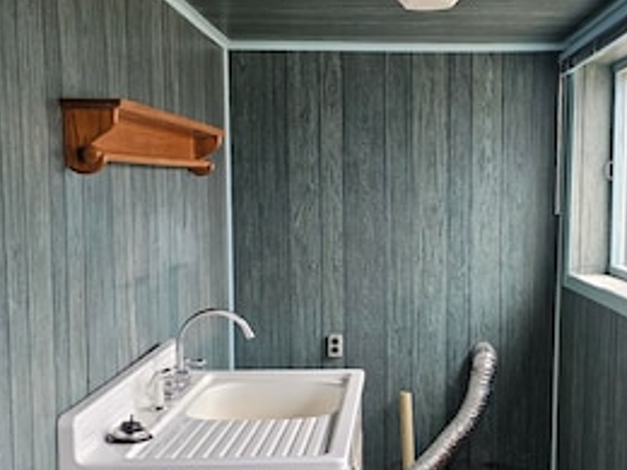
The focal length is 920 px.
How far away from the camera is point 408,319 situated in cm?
417

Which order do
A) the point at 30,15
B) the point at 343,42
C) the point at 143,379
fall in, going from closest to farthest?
the point at 30,15, the point at 143,379, the point at 343,42

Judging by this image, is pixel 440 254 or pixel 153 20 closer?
pixel 153 20

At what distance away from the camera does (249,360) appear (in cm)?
424

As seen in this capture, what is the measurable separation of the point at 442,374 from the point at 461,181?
0.89 metres

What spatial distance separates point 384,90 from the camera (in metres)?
4.14

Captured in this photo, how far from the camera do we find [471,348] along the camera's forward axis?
13.6ft

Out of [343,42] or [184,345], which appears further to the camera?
[343,42]

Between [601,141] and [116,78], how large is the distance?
2.10 meters

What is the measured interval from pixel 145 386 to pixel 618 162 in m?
2.14

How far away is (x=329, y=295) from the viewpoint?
420 cm

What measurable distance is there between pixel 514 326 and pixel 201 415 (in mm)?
1787

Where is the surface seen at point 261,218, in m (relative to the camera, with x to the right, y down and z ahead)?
(-0.22, -0.07, 4.22)

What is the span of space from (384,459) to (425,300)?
0.77 metres

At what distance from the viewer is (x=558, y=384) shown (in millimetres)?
4081

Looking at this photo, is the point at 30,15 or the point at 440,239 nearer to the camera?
the point at 30,15

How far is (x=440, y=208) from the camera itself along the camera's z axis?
4.13m

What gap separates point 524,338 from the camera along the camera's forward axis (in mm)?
4128

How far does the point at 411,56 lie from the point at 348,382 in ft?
5.94

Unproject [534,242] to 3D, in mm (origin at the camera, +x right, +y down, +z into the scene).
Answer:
(1011, 32, 4107)

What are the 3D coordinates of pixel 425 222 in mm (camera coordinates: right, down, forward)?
(513, -53, 4133)

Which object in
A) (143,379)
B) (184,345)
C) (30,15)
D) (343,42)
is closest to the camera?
(30,15)

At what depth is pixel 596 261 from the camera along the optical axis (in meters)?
3.85
